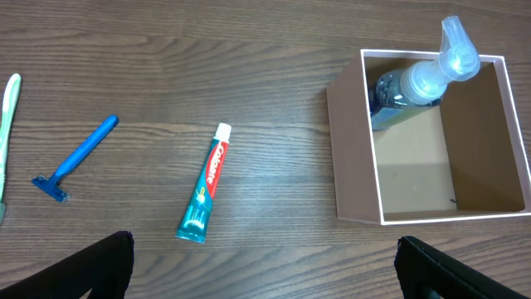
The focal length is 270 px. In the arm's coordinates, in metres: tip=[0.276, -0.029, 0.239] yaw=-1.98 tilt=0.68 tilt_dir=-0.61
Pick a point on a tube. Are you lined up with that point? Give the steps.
Tube: at (192, 227)
Spot straight below the gripper: (232, 218)
Error right in the picture ≈ -0.046 m
Error up in the picture ≈ -0.011 m
Picture right, in the arm's axes = (cos(yaw), sin(yaw)) = (cos(-1.98), sin(-1.98)) = (-0.398, -0.917)
Picture up, in the arm's axes = (-sin(yaw), cos(yaw)) = (0.917, -0.398)
Move = error right * picture right + error up * picture up = -0.046 * (-0.398, -0.917) + (-0.011) * (0.917, -0.398) = (0.008, 0.047) m
Goal = tip + move = (0.276, -0.029) + (0.008, 0.047) = (0.284, 0.018) m
Length of the move = sqrt(0.008^2 + 0.047^2) = 0.048 m
Lined up (within 0.02 m)? 0.048 >= 0.02, so no
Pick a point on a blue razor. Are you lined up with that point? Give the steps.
Blue razor: at (48, 186)
Spot straight below the gripper: (232, 218)
Error right in the picture ≈ -0.207 m
Error up in the picture ≈ 0.032 m
Picture right, in the arm's axes = (cos(yaw), sin(yaw)) = (cos(-1.98), sin(-1.98)) = (-0.398, -0.917)
Picture up, in the arm's axes = (-sin(yaw), cos(yaw)) = (0.917, -0.398)
Move = error right * picture right + error up * picture up = -0.207 * (-0.398, -0.917) + 0.032 * (0.917, -0.398) = (0.112, 0.177) m
Goal = tip + move = (0.276, -0.029) + (0.112, 0.177) = (0.388, 0.148) m
Length of the move = sqrt(0.112^2 + 0.177^2) = 0.209 m
Lined up (within 0.02 m)? 0.209 >= 0.02, so no
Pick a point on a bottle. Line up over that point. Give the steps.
Bottle: at (406, 91)
Spot straight below the gripper: (232, 218)
Error right in the picture ≈ 0.167 m
Error up in the picture ≈ 0.131 m
Picture right, in the arm's axes = (cos(yaw), sin(yaw)) = (cos(-1.98), sin(-1.98)) = (-0.398, -0.917)
Picture up, in the arm's axes = (-sin(yaw), cos(yaw)) = (0.917, -0.398)
Move = error right * picture right + error up * picture up = 0.167 * (-0.398, -0.917) + 0.131 * (0.917, -0.398) = (0.054, -0.205) m
Goal = tip + move = (0.276, -0.029) + (0.054, -0.205) = (0.330, -0.234) m
Length of the move = sqrt(0.054^2 + (-0.205)^2) = 0.212 m
Lined up already (within 0.02 m)? 0.212 >= 0.02, so no
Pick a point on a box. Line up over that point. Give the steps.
Box: at (437, 169)
Spot straight below the gripper: (232, 218)
Error right in the picture ≈ 0.295 m
Error up in the picture ≈ 0.070 m
Picture right, in the arm's axes = (cos(yaw), sin(yaw)) = (cos(-1.98), sin(-1.98)) = (-0.398, -0.917)
Picture up, in the arm's axes = (-sin(yaw), cos(yaw)) = (0.917, -0.398)
Move = error right * picture right + error up * picture up = 0.295 * (-0.398, -0.917) + 0.070 * (0.917, -0.398) = (-0.053, -0.298) m
Goal = tip + move = (0.276, -0.029) + (-0.053, -0.298) = (0.223, -0.327) m
Length of the move = sqrt((-0.053)^2 + (-0.298)^2) = 0.303 m
Lined up already (within 0.02 m)? 0.303 >= 0.02, so no
